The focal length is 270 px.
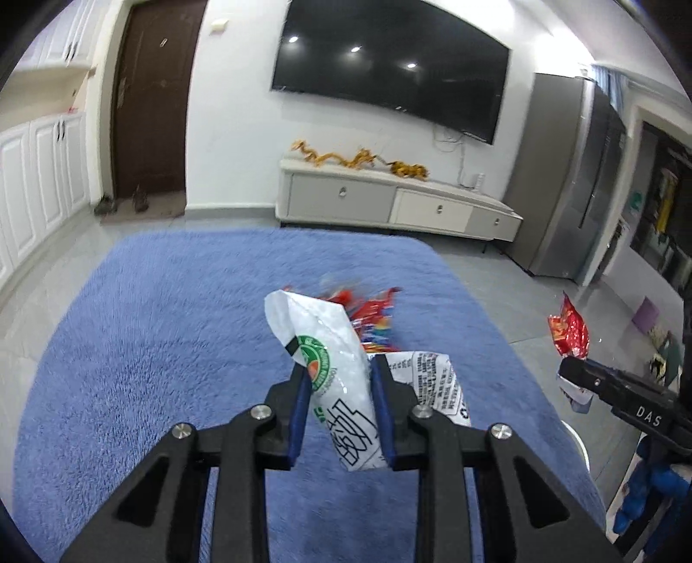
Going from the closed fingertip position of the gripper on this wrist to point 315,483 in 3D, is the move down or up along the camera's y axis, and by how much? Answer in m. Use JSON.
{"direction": "down", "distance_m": 0.101}

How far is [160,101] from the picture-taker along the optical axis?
1298 mm

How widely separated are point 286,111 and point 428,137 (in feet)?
3.02

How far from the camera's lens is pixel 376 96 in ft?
3.98

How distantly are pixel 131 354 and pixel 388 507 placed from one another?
10.46 inches

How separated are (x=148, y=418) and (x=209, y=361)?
0.267ft

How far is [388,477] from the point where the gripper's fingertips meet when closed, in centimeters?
11.4

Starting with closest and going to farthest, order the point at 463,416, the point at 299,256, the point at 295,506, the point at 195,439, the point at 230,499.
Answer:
1. the point at 230,499
2. the point at 195,439
3. the point at 463,416
4. the point at 295,506
5. the point at 299,256

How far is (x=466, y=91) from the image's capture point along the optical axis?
1232 mm

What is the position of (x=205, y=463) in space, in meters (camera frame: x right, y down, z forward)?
(-0.042, 0.053, 0.062)

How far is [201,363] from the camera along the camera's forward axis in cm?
21.5

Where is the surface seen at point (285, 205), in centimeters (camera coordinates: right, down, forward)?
(-29.1, -45.5, 130.8)

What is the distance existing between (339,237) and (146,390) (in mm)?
368

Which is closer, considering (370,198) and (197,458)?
(197,458)

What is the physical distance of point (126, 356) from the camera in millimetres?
194

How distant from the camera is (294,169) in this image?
1199 mm

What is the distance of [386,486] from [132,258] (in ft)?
1.45

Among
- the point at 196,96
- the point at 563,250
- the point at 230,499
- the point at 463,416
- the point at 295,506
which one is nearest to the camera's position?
the point at 230,499

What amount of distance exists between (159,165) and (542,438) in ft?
8.31

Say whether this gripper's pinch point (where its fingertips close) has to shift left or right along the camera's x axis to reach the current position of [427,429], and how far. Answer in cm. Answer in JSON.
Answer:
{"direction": "right", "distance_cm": 2.5}

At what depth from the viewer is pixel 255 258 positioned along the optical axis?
14.36 inches

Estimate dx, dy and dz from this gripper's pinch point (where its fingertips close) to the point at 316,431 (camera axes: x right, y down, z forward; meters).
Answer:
(-0.019, 0.074, 0.057)

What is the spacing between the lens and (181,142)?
1.57 metres

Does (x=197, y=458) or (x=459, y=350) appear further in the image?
(x=459, y=350)

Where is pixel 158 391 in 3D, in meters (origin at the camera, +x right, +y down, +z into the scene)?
(-0.159, 0.086, 0.179)

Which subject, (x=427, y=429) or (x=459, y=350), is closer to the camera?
(x=427, y=429)

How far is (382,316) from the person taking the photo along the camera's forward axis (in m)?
0.23
